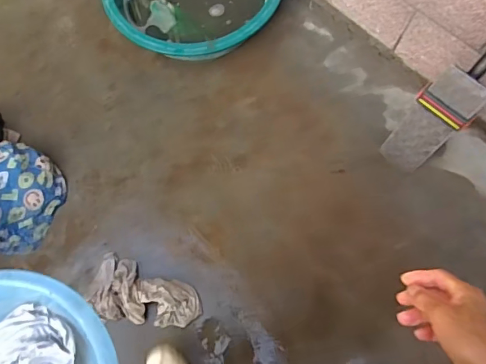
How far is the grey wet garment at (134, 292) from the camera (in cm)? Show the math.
Edge pixels: (95, 275), (197, 318)
Real span ~ 29.3 cm
Apparent span = sqrt((197 - 95)**2 + (318 - 275)**2) = 111 px
Focal length ~ 440 px
Depth = focal length * real span / apparent span = 440 * 29.3 / 111 = 116.1 cm
